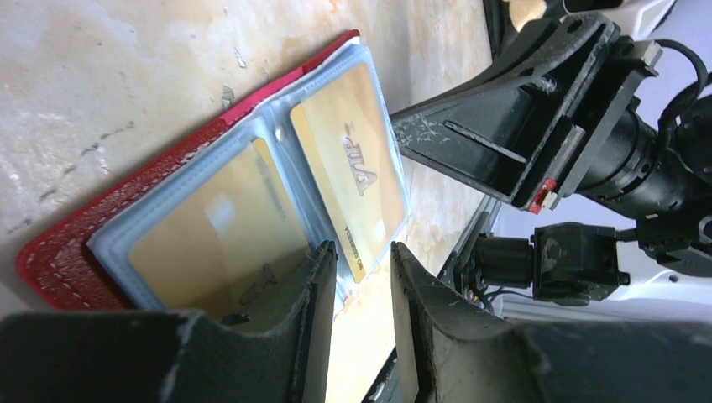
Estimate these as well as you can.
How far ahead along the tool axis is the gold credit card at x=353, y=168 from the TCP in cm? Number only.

3.0

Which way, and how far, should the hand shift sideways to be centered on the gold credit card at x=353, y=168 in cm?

0.4 to the left

